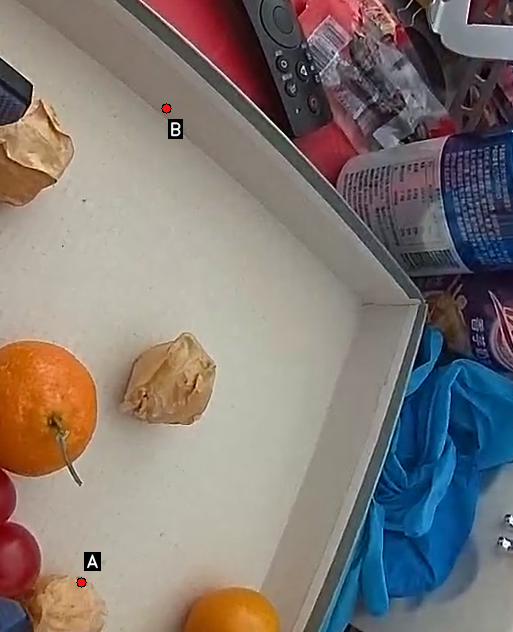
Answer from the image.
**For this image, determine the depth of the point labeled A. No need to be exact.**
0.15 m

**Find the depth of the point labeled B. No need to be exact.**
0.19 m

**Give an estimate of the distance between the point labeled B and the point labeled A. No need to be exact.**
0.16 m

